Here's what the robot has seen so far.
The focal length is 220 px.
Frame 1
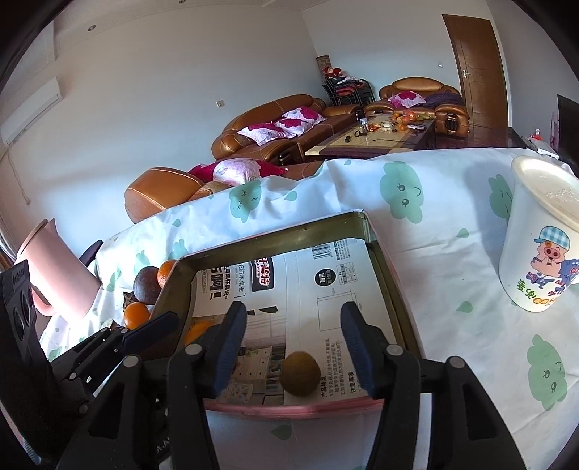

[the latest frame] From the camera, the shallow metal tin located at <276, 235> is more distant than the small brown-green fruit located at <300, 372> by 8.0 centimeters.
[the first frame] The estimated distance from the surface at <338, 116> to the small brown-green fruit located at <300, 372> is 331.7 centimeters.
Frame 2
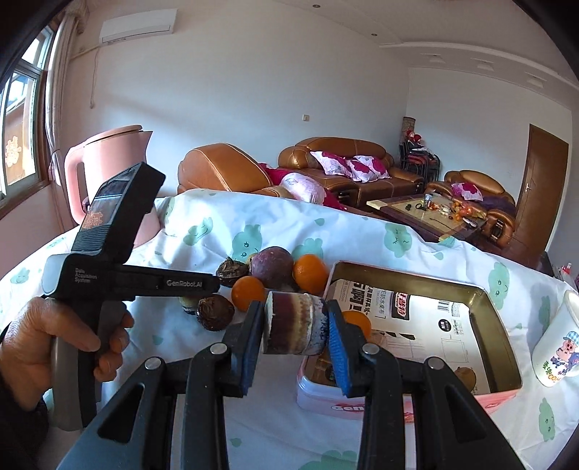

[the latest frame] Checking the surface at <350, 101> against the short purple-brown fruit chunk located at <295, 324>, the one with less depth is the short purple-brown fruit chunk located at <295, 324>.
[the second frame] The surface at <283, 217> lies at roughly 32.3 centimeters from the camera.
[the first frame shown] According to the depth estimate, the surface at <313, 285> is 19.7 centimeters from the camera.
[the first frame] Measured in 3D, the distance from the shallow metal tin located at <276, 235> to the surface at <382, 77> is 429.7 centimeters.
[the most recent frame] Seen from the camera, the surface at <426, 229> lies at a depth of 126.8 centimeters.
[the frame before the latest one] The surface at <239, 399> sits 13.4 centimeters from the camera.
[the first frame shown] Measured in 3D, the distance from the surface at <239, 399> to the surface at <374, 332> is 11.6 centimeters.
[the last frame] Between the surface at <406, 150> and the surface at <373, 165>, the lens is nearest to the surface at <373, 165>.
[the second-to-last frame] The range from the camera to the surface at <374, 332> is 8.8 centimeters.
